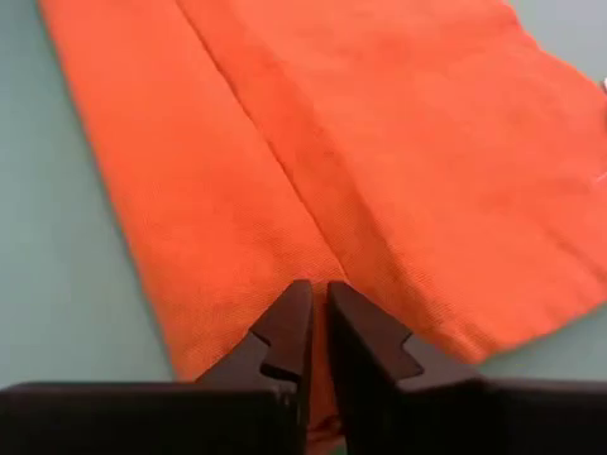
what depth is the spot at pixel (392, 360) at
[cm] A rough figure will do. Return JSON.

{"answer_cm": 6}

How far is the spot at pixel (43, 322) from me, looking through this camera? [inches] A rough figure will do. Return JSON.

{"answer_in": 5}

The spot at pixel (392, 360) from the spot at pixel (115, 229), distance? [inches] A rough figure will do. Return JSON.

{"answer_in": 5}

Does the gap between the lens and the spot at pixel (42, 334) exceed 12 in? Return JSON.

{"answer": false}

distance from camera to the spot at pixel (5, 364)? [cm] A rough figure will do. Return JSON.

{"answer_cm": 12}

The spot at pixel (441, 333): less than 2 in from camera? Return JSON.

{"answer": false}

